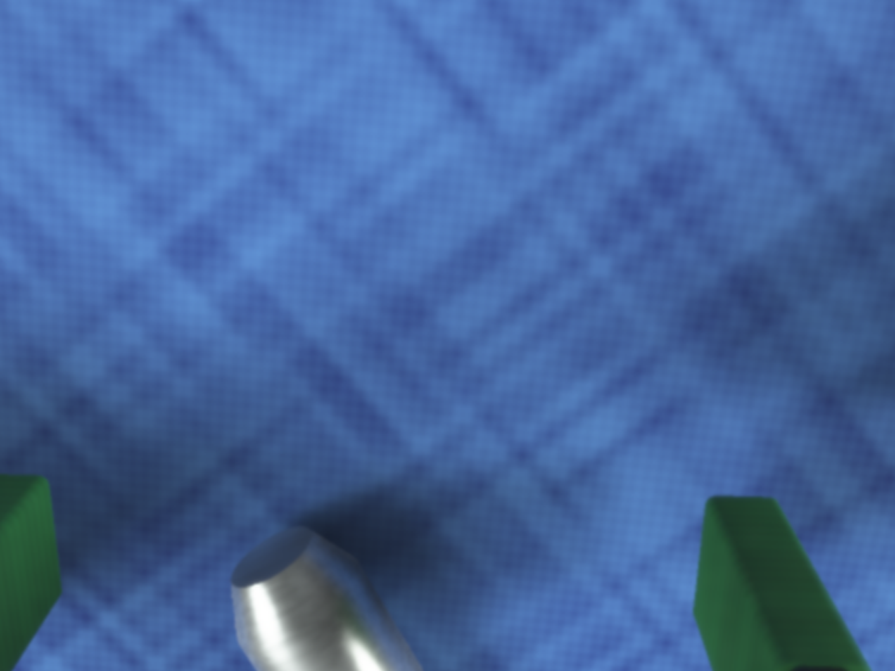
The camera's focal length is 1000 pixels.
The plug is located 1.1 cm from the end effector's fingertips.
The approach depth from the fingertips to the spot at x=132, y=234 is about 1.1 cm.
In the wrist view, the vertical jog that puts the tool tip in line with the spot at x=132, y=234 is 3.6 cm up.
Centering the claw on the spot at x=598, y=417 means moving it 2.8 cm right and 1.2 cm up.
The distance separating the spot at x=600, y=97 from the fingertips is 6.0 cm.
